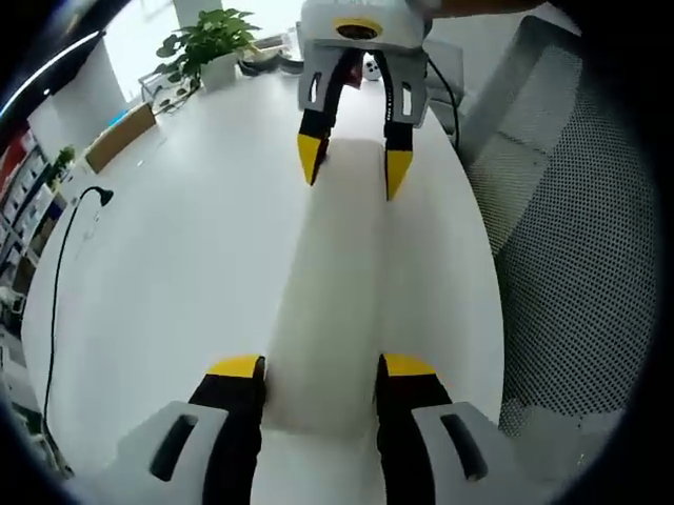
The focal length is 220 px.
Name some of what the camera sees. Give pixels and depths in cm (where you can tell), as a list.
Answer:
- white table (169, 242): 18.8 cm
- long white cutlery case (335, 284): 11.8 cm
- potted plant (205, 37)

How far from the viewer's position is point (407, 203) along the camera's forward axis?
187mm

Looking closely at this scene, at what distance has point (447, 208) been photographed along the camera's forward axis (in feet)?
0.60

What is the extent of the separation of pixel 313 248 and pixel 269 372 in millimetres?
74

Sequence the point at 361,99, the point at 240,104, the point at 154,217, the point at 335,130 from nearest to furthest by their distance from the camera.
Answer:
the point at 154,217
the point at 335,130
the point at 361,99
the point at 240,104

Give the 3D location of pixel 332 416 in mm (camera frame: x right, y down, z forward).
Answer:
(2, 76, 84)

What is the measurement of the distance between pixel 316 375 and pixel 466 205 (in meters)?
0.20

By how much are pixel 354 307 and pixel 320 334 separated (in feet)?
0.07

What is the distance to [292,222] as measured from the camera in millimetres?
185

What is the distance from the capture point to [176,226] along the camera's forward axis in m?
0.20

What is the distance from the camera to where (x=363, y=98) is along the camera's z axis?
339 millimetres

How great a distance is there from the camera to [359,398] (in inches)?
3.56

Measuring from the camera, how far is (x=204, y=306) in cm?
15.0

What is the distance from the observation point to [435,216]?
7.00 inches

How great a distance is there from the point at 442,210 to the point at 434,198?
0.02 m

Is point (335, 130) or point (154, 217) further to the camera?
point (335, 130)

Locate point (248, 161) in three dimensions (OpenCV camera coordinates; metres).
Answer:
(-0.099, -0.114, 0.244)
